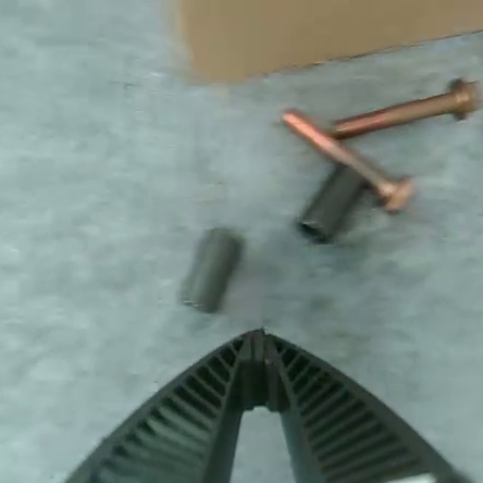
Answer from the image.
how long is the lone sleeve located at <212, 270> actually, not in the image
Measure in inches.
1.5

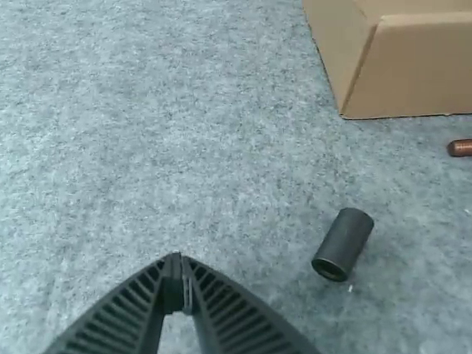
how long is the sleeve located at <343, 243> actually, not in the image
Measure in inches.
1.5

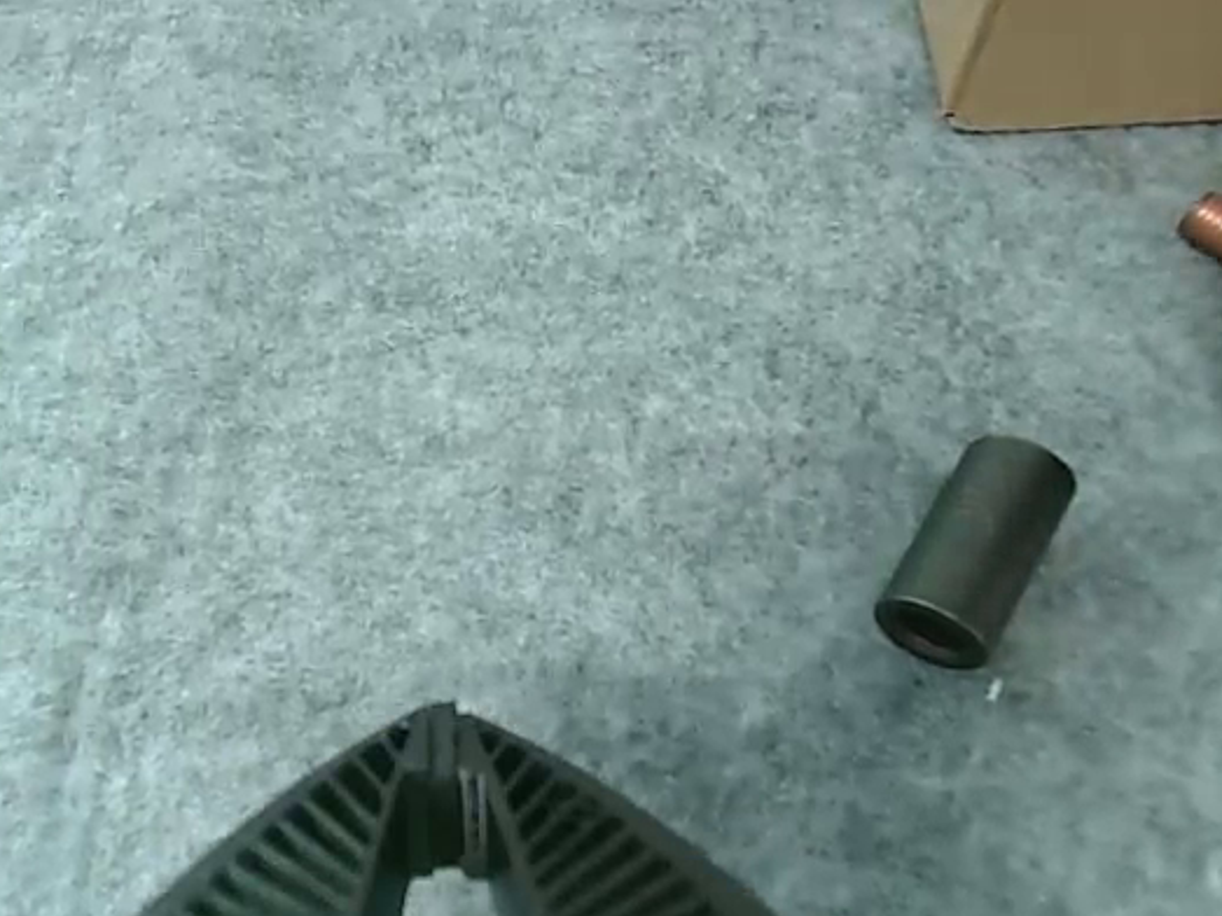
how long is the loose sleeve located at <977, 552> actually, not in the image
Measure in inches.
1.5

